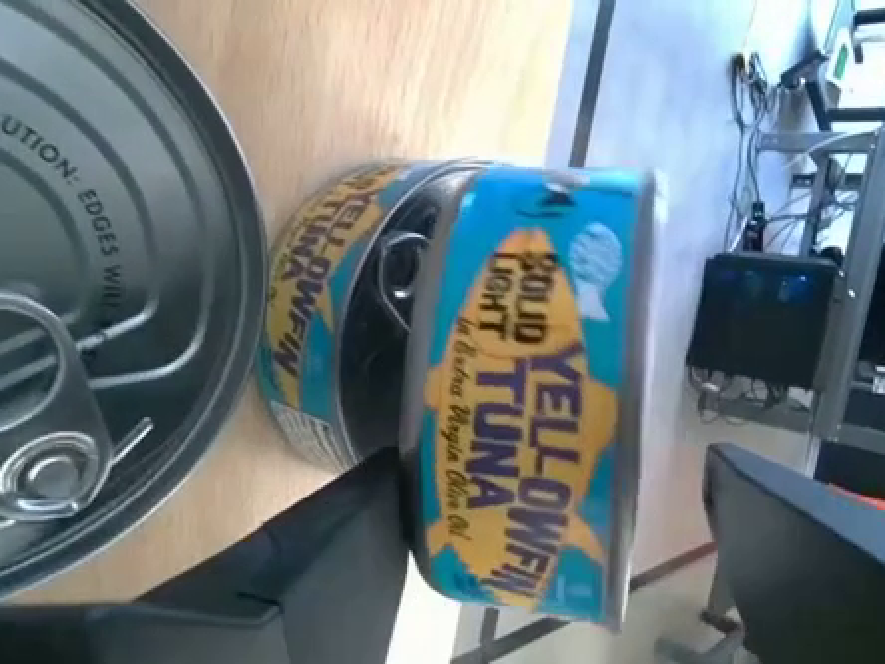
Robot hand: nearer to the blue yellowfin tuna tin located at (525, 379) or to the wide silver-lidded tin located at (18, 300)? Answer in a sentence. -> The blue yellowfin tuna tin — that one's closer.
